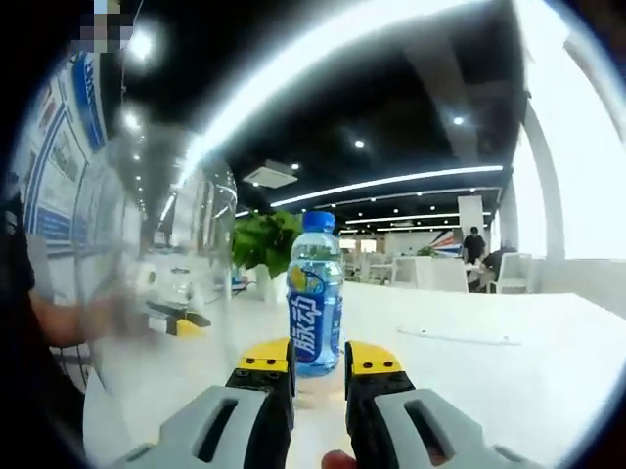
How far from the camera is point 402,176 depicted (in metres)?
3.587

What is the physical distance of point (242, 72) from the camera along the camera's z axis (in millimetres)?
1607

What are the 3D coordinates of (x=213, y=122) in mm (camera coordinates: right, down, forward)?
(-1580, -1726, 2373)

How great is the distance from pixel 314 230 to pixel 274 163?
151.78 inches

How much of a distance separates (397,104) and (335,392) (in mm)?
2801

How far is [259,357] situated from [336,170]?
400.5 cm

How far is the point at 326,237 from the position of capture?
9.46 inches

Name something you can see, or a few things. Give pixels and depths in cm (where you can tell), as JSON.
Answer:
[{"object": "bottle", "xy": [315, 298], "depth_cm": 22.0}, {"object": "dome", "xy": [161, 283]}]

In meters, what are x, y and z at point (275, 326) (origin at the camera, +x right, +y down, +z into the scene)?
(-0.107, 0.200, 0.441)

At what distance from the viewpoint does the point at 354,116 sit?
2.408 meters

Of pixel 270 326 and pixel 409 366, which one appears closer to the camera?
pixel 409 366

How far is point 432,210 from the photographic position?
4.727 metres

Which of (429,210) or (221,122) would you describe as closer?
(221,122)

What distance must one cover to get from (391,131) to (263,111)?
1.827 m

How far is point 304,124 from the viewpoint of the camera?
262.7 centimetres

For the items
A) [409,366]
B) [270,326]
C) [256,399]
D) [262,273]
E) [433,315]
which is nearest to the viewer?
[256,399]

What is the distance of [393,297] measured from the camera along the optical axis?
808mm

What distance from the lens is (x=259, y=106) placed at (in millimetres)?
2236
